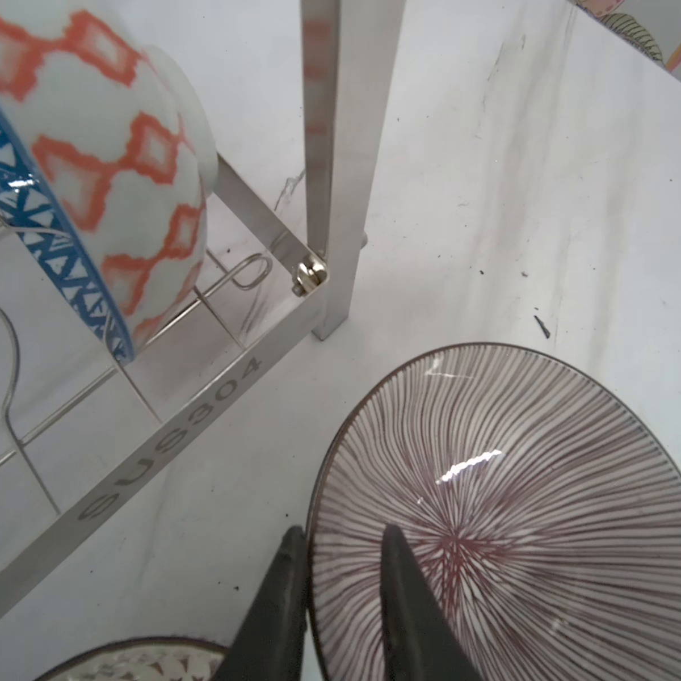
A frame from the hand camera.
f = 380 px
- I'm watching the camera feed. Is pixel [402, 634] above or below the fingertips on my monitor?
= below
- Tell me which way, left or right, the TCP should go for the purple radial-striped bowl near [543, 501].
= right
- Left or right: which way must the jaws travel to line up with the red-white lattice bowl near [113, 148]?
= left
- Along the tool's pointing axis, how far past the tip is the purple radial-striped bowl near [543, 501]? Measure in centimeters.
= 3.4
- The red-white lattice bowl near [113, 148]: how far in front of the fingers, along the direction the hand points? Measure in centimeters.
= 3.1
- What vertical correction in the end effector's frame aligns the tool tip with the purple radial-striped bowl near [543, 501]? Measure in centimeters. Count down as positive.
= 2.4
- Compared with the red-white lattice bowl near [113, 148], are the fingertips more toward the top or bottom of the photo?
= bottom
